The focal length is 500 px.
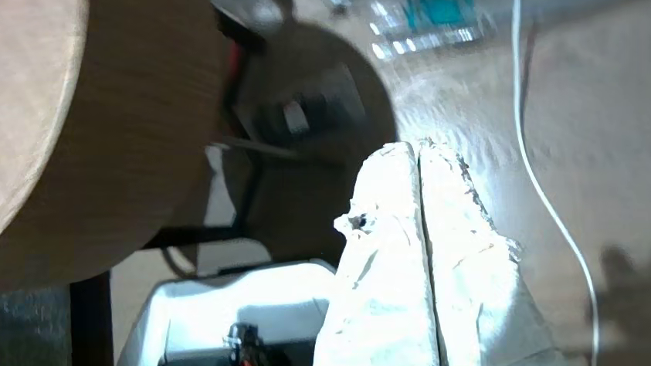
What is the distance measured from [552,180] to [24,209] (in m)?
0.702

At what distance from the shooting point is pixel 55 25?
0.338 meters

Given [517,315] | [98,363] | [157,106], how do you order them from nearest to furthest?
1. [517,315]
2. [157,106]
3. [98,363]

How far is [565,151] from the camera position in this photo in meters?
0.754

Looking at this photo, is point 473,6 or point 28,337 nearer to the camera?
point 473,6

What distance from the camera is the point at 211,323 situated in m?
0.670

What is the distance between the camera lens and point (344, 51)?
0.901 m

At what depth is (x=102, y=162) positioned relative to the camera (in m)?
0.371

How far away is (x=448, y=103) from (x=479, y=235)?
2.540 ft

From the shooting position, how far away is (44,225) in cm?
35.9

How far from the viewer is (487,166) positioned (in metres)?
0.800

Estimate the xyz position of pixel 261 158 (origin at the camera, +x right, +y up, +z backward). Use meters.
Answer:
(-0.119, 0.046, -0.957)

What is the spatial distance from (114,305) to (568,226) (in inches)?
35.88

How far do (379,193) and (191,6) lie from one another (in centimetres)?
39.4

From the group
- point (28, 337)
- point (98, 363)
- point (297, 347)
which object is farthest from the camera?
point (98, 363)

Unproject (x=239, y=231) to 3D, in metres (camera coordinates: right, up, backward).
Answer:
(-0.162, -0.092, -0.965)

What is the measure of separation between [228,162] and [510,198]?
1.738 ft

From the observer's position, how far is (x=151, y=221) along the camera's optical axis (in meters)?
0.465

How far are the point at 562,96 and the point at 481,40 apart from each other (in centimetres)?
15.9

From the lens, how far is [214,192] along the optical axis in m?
0.999

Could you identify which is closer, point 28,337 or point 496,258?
point 496,258

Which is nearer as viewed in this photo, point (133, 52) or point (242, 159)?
point (133, 52)

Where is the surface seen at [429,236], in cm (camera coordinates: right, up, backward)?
(1.9, -0.9, -8.7)
